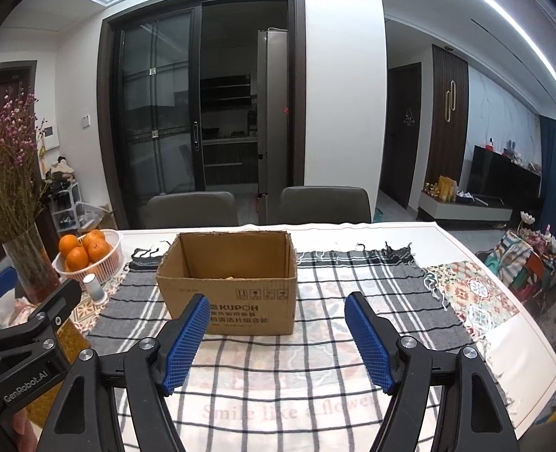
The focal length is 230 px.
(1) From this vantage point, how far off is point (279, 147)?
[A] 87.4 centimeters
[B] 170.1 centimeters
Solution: B
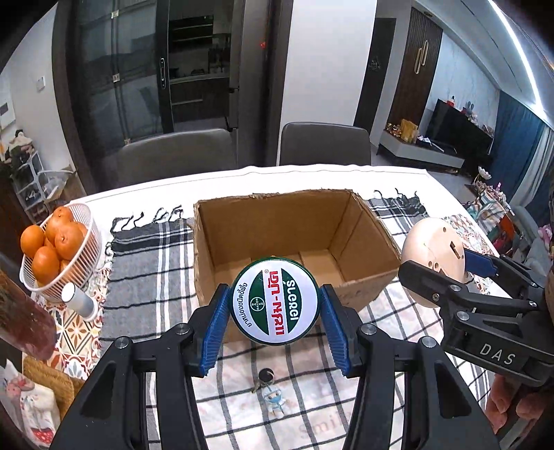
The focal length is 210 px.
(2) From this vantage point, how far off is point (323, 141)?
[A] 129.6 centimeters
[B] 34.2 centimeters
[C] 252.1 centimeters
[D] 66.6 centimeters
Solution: D
